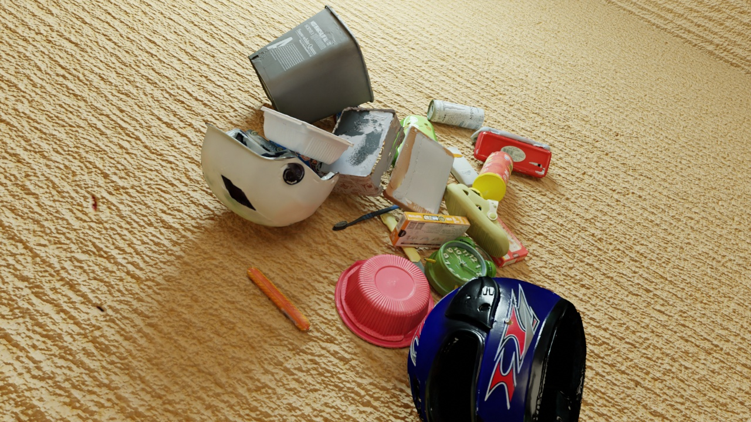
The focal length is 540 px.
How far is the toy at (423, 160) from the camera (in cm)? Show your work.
Opposite edges: (433, 138), (403, 209)
Real size parallel to the image plane ≈ 18.0 cm
Size in pixels = √((433 − 403)² + (209 − 138)²) = 77 px
Distance from the camera = focal length × real size ÷ size in pixels = 540 × 18.0 ÷ 77 = 126.2 cm
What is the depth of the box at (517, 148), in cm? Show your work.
Opposite edges: (471, 137), (550, 161)
Real size parallel to the image plane ≈ 21.5 cm
Size in pixels = √((550 − 471)² + (161 − 137)²) = 83 px
Distance from the camera = focal length × real size ÷ size in pixels = 540 × 21.5 ÷ 83 = 139.9 cm
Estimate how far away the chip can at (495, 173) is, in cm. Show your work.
Opposite edges: (508, 154), (483, 198)
Real size parallel to the image plane ≈ 11.7 cm
Size in pixels = √((508 − 483)² + (198 − 154)²) = 51 px
Distance from the camera = focal length × real size ÷ size in pixels = 540 × 11.7 ÷ 51 = 123.9 cm
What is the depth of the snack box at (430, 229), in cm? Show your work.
Opposite edges: (393, 228), (466, 230)
Real size parallel to the image plane ≈ 14.7 cm
Size in pixels = √((466 − 393)² + (230 − 228)²) = 73 px
Distance from the camera = focal length × real size ÷ size in pixels = 540 × 14.7 ÷ 73 = 108.7 cm
